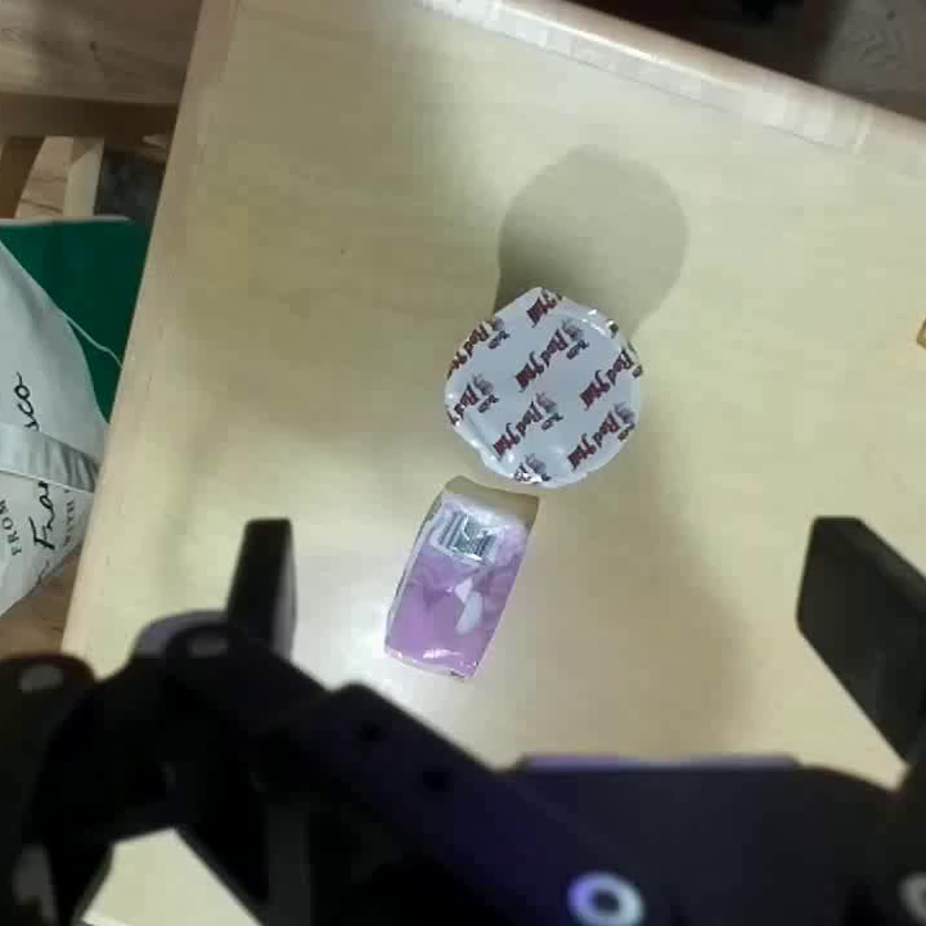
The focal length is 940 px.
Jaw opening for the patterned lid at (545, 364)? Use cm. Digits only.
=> 9.3
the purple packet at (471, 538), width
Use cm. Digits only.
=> 6.5
